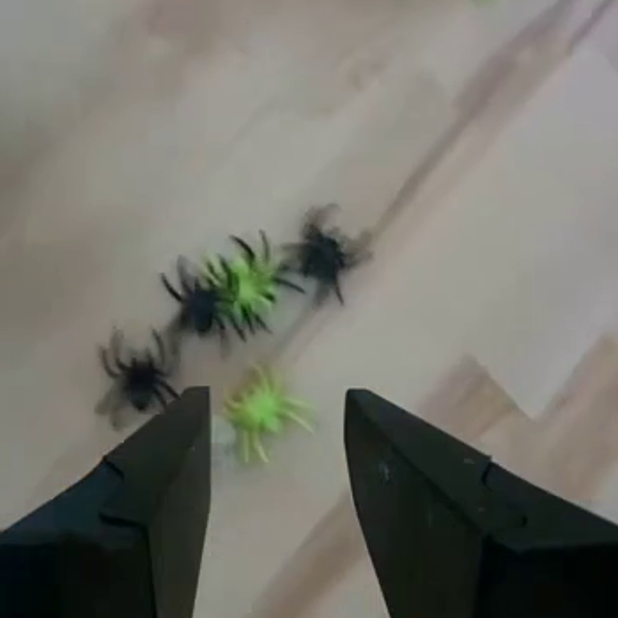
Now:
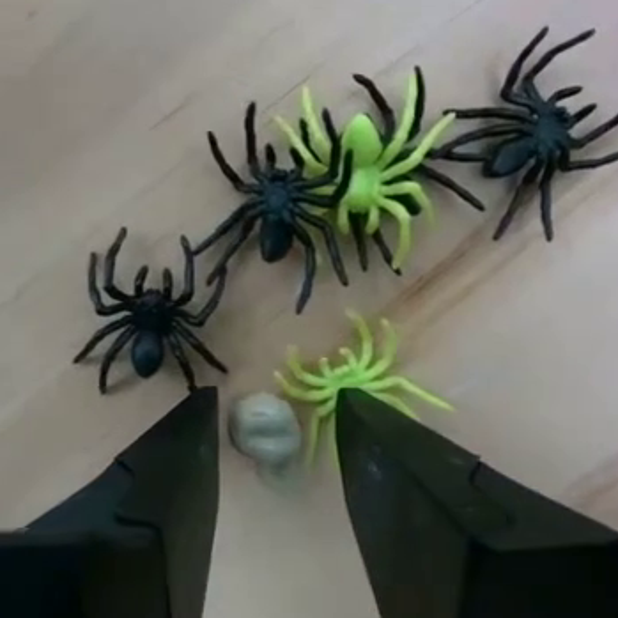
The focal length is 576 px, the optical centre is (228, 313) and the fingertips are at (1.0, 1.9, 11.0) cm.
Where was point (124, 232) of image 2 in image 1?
[120, 331]
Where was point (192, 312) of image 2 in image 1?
[163, 370]
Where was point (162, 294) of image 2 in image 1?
[147, 362]
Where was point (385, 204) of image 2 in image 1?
[257, 298]
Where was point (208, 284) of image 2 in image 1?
[171, 353]
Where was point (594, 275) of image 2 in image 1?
[371, 322]
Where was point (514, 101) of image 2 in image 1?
[310, 238]
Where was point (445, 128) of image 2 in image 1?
[281, 255]
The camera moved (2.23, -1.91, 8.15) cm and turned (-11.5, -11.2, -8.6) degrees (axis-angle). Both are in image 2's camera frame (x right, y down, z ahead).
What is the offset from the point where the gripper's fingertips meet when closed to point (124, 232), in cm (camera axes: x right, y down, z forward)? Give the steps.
Match in image 1: (120, 331)
Lens distortion: small
With the camera's turn undone = (120, 331) rotated by (11.5, 11.2, 8.6) degrees = (240, 207)
Parallax in x = 240 − 124 = 116 px
Pixels from centre = 240 − 228 = 12 px
Depth = (focal length × move right − pixels from centre × move ahead) / parallax = (576 × 2.23 − 12 × 8.15) / 116 = (1284.48 − 97.8) / 116 = 1186.68 / 116 = 10.2 cm
Right of the camera = (x − centre x) × depth / focal length = (124 − 228) × 10.2 / 576 = -1.8 cm
Down from the camera = (y − centre y) × depth / focal length = (232 − 313) × 10.2 / 576 = -1.4 cm
Offset = (right, down, depth) − fingertips = (-1.8, -1.4, 10.2) − (1.0, 1.9, 11.0) = (-2.8, -3.3, -0.8) cm
Is that point where the fingertips would close? no
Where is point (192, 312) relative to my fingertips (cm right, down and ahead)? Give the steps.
Match in image 1: (163, 370)
Lens distortion: small
With the camera's turn undone = (163, 370) rotated by (11.5, 11.2, 8.6) degrees = (277, 252)
Parallax in x = 277 − 192 = 85 px
Pixels from centre = 277 − 228 = 49 px
Depth = (focal length × move right − pixels from centre × move ahead) / parallax = (576 × 2.23 − 49 × 8.15) / 85 = (1284.48 − 399.35) / 85 = 885.13 / 85 = 10.4 cm
Right of the camera = (x − centre x) × depth / focal length = (192 − 228) × 10.4 / 576 = -0.7 cm
Down from the camera = (y − centre y) × depth / focal length = (312 − 313) × 10.4 / 576 = 0.0 cm
Offset = (right, down, depth) − fingertips = (-0.7, 0.0, 10.4) − (1.0, 1.9, 11.0) = (-1.7, -1.9, -0.6) cm
Is that point where the fingertips would close? no
